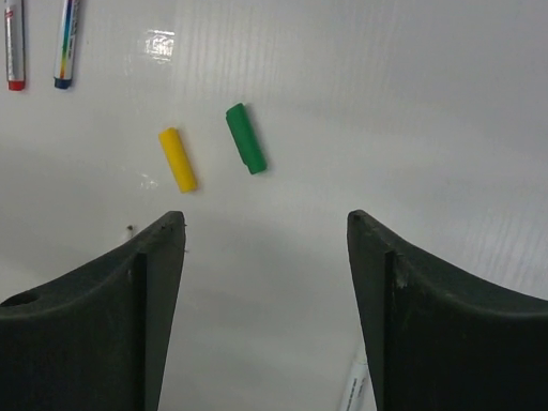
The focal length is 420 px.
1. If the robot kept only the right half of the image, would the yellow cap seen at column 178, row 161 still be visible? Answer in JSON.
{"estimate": "no"}
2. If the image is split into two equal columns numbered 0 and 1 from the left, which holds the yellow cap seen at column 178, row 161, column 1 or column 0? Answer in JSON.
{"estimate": "column 0"}
